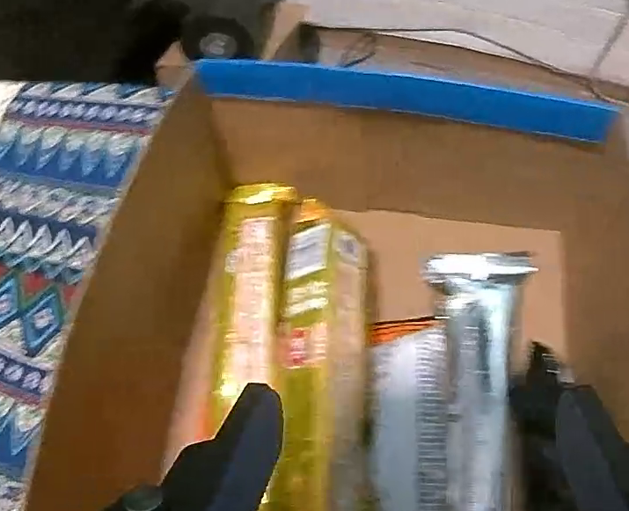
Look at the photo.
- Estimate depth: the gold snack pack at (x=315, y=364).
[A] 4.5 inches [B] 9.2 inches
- B
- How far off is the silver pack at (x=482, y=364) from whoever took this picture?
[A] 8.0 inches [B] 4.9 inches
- A
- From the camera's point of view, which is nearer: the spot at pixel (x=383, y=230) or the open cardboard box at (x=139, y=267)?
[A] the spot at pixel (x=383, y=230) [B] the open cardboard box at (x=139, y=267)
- B
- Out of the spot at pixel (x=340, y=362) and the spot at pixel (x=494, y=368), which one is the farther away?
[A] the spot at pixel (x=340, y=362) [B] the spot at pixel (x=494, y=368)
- A
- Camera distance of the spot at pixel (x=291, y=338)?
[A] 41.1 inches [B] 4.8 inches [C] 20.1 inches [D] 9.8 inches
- D
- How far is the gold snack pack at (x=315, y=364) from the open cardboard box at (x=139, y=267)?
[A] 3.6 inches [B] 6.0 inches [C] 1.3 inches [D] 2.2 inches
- A
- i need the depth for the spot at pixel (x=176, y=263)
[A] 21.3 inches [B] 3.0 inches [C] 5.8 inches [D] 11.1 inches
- D
